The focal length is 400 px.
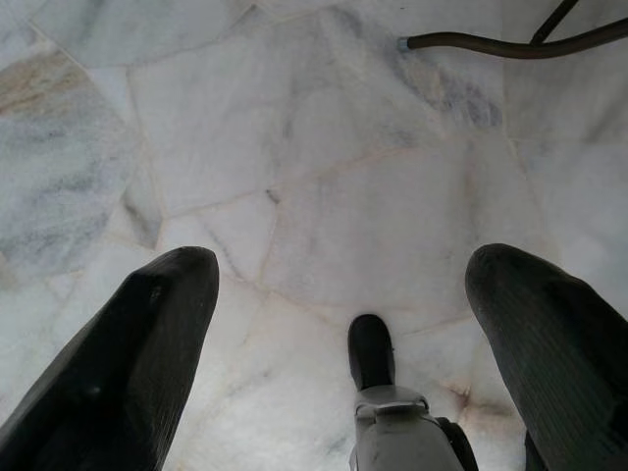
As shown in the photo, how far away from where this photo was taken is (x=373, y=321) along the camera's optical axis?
26.33 inches

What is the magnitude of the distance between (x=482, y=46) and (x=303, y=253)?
17.60 inches

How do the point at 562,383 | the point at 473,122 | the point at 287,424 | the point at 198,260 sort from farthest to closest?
the point at 473,122 → the point at 287,424 → the point at 198,260 → the point at 562,383

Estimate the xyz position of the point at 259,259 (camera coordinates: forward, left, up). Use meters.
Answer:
(0.705, 0.104, -0.038)

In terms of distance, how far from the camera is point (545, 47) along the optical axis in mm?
580

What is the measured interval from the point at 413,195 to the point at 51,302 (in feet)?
2.22

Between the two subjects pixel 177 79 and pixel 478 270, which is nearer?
pixel 478 270

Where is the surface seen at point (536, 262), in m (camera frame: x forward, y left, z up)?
(0.085, -0.046, -0.005)

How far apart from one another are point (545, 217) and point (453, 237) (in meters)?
0.17

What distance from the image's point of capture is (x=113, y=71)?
781 mm

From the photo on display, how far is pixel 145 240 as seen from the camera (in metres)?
0.72

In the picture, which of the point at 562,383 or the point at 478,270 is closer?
the point at 562,383

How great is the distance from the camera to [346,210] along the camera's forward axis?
2.333 feet

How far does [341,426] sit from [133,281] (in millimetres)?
657

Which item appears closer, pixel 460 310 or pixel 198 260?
pixel 198 260

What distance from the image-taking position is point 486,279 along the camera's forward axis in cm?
9.4

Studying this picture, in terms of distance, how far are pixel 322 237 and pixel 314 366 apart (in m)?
0.22

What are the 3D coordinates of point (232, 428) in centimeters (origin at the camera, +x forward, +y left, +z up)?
(66.3, 14.4, -31.5)

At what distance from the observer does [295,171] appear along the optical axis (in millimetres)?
728

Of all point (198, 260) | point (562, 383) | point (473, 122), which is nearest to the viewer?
point (562, 383)

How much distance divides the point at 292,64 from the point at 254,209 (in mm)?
291

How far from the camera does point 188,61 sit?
77.4 cm

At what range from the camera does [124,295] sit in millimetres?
69
